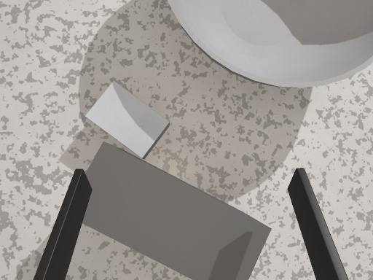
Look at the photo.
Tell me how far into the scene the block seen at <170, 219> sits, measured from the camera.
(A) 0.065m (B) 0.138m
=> (B)
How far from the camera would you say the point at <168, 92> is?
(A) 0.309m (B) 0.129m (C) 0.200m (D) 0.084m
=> (C)
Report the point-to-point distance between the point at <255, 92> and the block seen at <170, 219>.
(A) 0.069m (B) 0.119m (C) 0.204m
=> (B)
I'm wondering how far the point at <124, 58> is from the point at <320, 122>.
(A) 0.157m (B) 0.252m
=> (A)
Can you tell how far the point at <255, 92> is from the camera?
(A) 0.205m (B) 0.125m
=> (A)
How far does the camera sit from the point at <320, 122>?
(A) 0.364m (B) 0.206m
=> (B)
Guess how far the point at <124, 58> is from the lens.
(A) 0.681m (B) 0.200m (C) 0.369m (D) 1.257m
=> (B)
